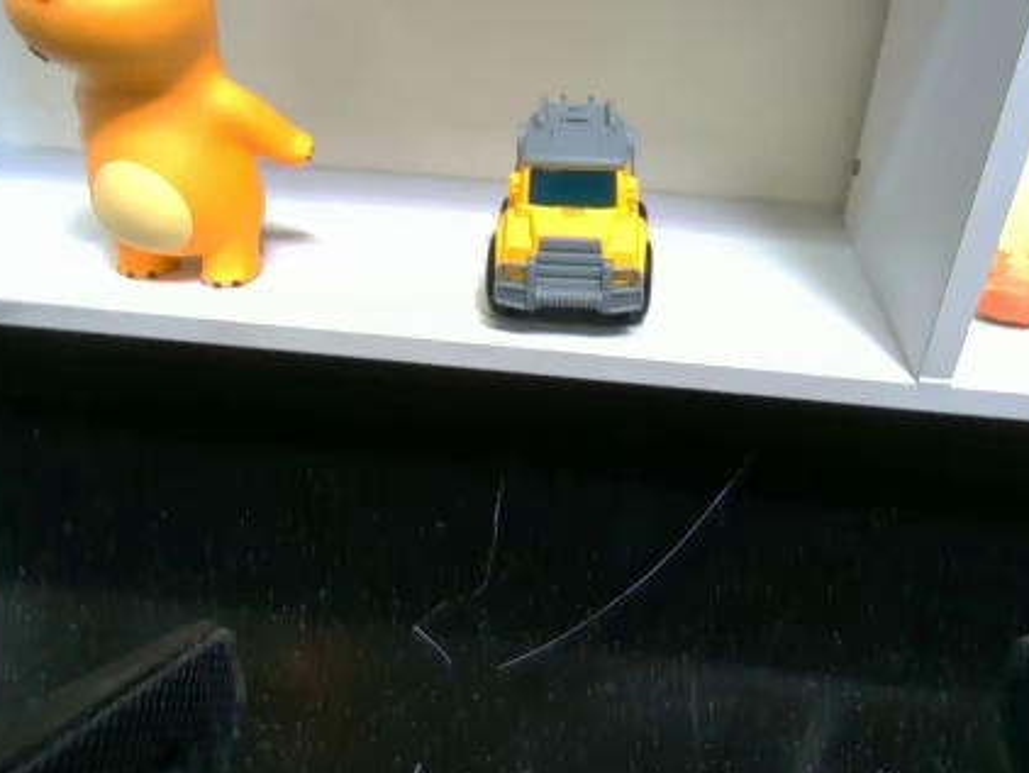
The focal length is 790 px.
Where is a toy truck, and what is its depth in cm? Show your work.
Pixel: (569, 245)
Edges: (503, 204), (644, 213)
Size in pixels = √((644 − 503)² + (213 − 204)²) = 141 px
True size ≈ 5.3 cm
Depth = focal length × true size ÷ size in pixels = 790 × 5.3 ÷ 141 = 29.7 cm
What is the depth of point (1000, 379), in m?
0.30
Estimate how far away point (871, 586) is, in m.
0.33
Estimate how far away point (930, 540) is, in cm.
35.8
